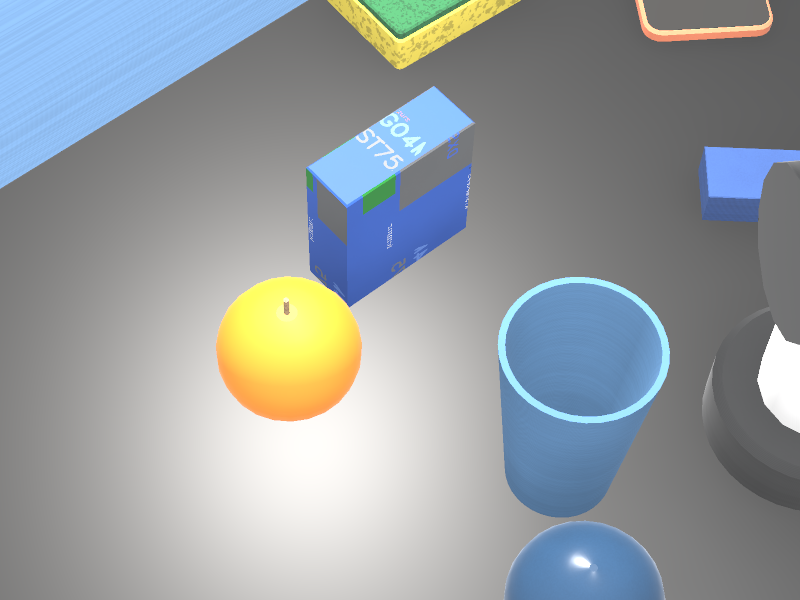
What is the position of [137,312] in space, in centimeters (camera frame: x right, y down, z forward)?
(-12.6, 0.6, 82.1)

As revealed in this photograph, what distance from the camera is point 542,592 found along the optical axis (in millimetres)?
682

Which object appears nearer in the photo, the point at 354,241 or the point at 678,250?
the point at 354,241

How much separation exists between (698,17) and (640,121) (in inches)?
2.98

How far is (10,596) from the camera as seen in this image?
73.9 cm

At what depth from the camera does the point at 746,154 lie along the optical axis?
85.7 centimetres

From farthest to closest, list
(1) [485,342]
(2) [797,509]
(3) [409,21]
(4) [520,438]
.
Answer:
(3) [409,21]
(1) [485,342]
(2) [797,509]
(4) [520,438]

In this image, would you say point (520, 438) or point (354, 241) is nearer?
point (520, 438)

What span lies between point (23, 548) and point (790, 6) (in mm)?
505

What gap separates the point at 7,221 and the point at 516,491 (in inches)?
11.40

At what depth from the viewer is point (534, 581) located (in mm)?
686

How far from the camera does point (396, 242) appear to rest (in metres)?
0.812

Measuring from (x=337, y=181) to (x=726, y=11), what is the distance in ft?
0.926

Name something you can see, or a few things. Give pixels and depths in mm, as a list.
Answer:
- cup [577, 373]: 757 mm

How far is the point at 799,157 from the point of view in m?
0.857

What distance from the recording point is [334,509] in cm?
76.6

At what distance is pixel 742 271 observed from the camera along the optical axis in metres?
0.842

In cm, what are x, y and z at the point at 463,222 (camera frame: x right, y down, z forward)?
(3.2, -3.8, 84.7)
